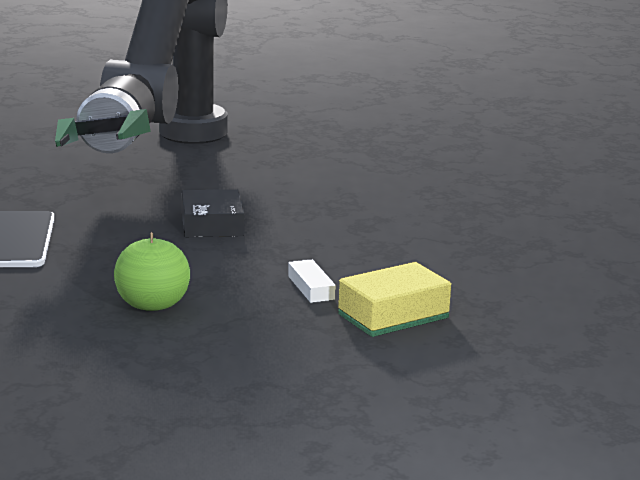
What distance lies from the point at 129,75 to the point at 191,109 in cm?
23.9

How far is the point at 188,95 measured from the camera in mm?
1895

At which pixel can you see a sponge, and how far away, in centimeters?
(394, 299), 134.2 centimeters

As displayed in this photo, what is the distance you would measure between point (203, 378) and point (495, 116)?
96.7 centimetres

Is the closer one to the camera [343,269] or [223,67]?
[343,269]

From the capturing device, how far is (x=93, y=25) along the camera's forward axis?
2.56 m

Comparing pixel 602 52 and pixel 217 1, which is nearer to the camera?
pixel 217 1

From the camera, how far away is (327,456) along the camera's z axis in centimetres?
112.9

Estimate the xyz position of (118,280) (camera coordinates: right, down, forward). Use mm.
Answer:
(-203, 41, 1360)

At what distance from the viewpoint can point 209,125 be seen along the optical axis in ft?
6.23

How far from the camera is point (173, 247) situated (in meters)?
1.37

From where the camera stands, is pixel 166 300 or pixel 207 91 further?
pixel 207 91

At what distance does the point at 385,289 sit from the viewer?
4.446 ft

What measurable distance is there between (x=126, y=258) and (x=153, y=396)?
0.19 meters

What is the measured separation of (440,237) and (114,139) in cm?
40.0

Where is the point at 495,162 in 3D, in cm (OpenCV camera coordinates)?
(24.4, -10.8, 187.2)

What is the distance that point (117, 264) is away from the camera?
1365 mm

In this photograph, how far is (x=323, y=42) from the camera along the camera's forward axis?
98.16 inches
